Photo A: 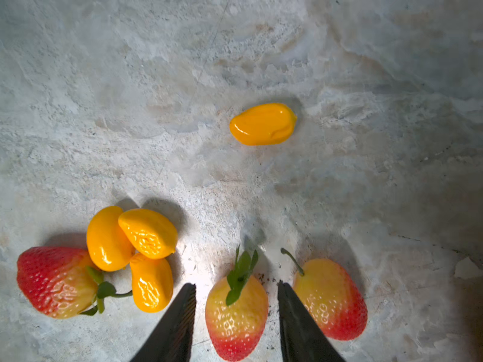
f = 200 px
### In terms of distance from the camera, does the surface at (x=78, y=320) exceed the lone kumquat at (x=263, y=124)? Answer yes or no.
Yes.

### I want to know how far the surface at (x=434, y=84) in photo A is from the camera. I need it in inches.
5.3 in.

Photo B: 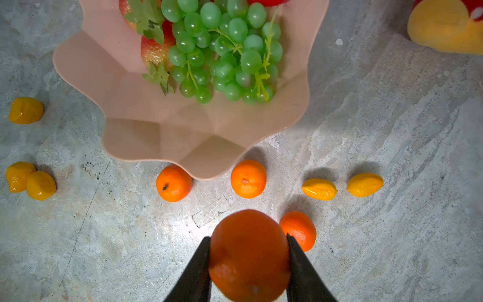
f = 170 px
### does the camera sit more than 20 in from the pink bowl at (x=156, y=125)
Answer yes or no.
No.

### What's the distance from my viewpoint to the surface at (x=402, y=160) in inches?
7.9 in.

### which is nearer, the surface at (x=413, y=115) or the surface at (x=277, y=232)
The surface at (x=277, y=232).

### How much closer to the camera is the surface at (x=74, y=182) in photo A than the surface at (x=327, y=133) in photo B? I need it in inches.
2.5 in.

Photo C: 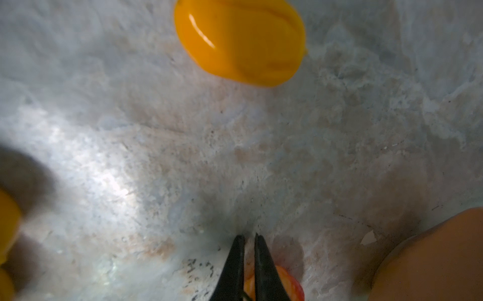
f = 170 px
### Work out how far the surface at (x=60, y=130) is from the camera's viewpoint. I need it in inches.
2.2 in.

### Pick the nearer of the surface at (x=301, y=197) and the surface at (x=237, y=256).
The surface at (x=237, y=256).

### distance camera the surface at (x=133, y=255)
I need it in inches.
3.0 in.

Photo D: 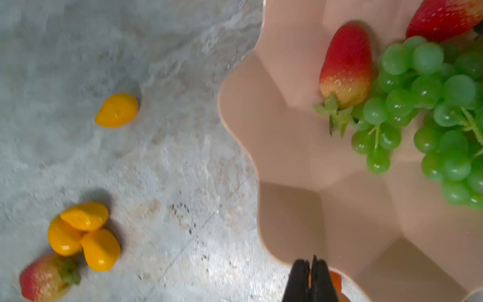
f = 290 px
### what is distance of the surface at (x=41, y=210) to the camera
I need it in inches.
14.2 in.

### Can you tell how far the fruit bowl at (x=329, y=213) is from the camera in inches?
8.4 in.

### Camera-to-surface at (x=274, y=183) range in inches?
8.4 in.

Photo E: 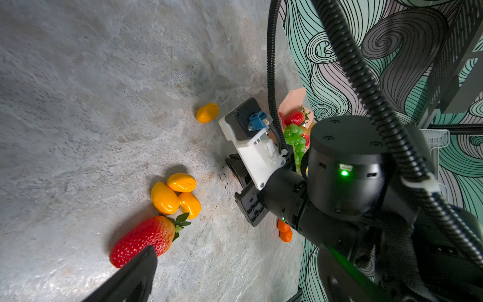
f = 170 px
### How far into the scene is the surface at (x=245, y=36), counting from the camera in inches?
12.9 in.

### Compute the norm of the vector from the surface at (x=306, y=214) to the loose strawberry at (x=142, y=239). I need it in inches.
6.4 in.

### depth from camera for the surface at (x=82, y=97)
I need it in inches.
5.7 in.

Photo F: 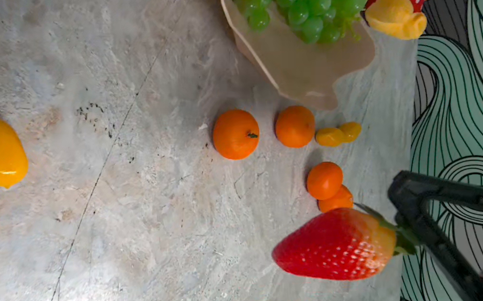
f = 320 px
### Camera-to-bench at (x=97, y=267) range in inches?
8.4 in.

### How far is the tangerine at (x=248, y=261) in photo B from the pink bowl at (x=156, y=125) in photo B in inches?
7.0 in.

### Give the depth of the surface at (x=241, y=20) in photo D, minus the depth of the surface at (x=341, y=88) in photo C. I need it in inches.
7.0 in.

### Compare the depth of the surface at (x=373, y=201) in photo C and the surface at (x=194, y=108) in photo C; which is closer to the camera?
The surface at (x=194, y=108) in photo C.

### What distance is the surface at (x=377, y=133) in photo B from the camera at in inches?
7.9 in.

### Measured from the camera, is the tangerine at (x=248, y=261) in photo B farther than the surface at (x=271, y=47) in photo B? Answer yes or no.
No.

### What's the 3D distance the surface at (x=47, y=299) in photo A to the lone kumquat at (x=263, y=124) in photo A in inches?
6.3 in.

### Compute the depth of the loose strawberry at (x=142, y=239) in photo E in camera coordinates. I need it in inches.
6.5 in.

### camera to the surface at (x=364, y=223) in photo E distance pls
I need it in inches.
5.3 in.

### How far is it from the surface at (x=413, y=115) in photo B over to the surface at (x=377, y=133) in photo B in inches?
1.7 in.

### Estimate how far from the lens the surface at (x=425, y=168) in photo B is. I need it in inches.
7.8 in.

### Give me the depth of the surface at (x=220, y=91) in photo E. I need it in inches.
11.0 in.

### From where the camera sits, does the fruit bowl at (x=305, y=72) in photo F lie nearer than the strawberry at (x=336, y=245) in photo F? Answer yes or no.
No.

